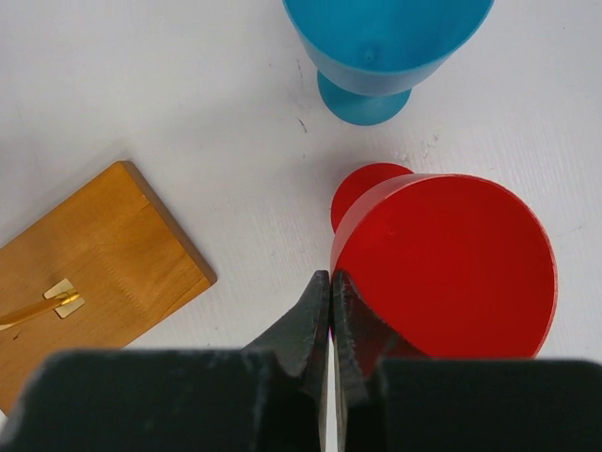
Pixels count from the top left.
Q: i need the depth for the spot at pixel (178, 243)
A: ~32.7 cm
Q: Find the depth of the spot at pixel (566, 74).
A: ~30.2 cm
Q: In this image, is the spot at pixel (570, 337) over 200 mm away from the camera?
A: yes
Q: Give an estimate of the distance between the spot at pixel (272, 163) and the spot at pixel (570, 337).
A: ~29.3 cm
